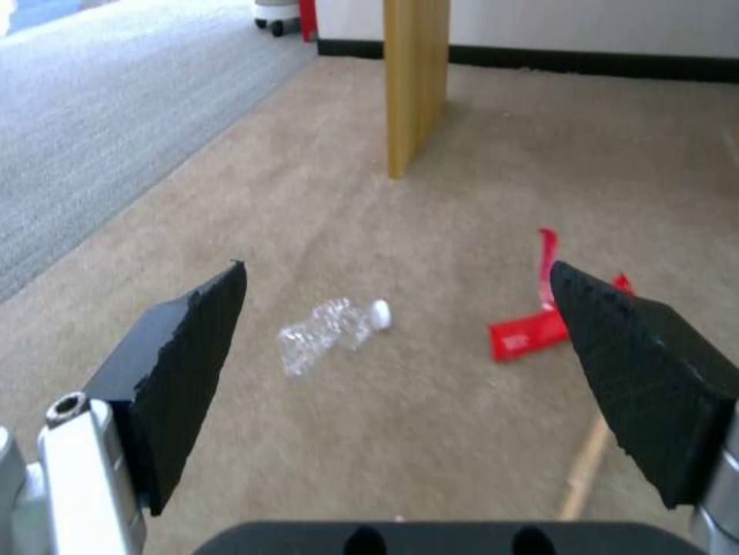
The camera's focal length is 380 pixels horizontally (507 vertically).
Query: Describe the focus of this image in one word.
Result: Blurry
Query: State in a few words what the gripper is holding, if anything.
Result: Nothing; it is empty.
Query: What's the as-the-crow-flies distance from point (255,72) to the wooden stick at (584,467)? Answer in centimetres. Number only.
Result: 141.7
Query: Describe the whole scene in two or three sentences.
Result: Two black gripper fingers reach over a beige carpet where a crumpled clear plastic bottle with a white cap and a red item lie. A light wooden stick is partly visible at the lower right, and an upright yellowish wooden panel stands toward the back. A grey-blue carpeted area is at the upper left, and a pale wall with a black baseboard runs along the back.
